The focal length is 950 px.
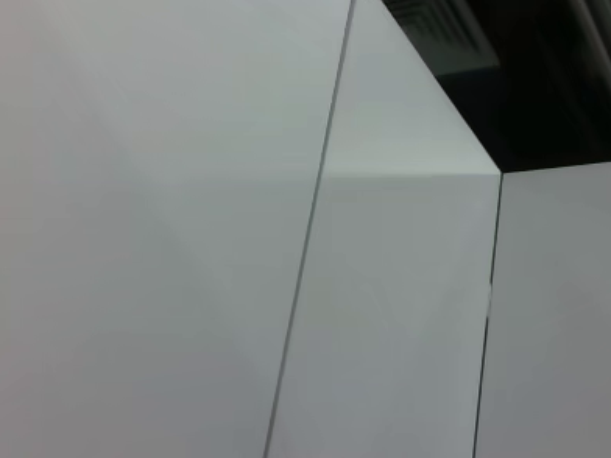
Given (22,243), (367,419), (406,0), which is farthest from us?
(406,0)

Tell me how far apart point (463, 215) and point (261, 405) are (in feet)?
1.41

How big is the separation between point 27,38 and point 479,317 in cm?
65.2

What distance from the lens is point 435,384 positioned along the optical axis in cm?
96.4

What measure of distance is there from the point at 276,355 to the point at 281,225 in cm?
10.6

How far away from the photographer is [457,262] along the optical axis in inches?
40.80

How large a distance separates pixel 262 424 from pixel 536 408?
1.326ft

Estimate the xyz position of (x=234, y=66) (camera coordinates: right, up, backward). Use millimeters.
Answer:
(-55, 126, -735)

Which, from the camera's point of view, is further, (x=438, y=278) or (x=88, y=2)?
(x=438, y=278)

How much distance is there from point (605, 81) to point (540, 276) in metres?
1.90

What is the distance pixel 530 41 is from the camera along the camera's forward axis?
9.658 ft

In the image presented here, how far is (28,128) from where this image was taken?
563 millimetres

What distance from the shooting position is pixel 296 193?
0.79 m

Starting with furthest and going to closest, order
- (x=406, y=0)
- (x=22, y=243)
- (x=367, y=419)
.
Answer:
(x=406, y=0), (x=367, y=419), (x=22, y=243)

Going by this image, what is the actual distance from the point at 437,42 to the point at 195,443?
2568mm

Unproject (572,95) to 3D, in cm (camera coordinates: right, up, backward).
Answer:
(88.1, 44.0, -312.9)

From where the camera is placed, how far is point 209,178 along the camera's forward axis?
69.6cm

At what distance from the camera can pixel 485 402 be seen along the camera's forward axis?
1044 mm

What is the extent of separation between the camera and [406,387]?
2.989 feet

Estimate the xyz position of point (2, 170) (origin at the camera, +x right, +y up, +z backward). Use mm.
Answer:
(-172, 33, -545)

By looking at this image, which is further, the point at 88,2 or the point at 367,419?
the point at 367,419

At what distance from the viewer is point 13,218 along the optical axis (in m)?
0.55

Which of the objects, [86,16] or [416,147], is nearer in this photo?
[86,16]
